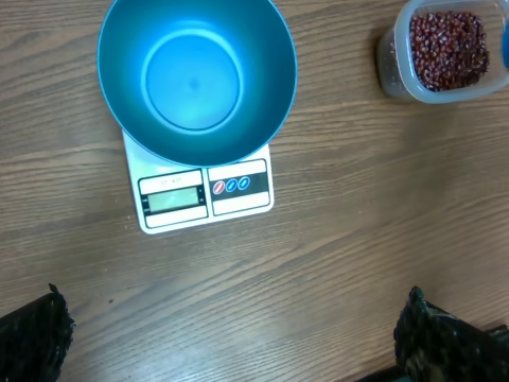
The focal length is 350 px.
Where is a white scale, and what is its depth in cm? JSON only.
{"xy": [188, 196], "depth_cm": 37.3}
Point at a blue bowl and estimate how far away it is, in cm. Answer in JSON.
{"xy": [197, 57], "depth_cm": 34.6}
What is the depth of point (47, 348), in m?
0.085
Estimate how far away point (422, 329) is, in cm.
8.7
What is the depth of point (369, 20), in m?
0.432
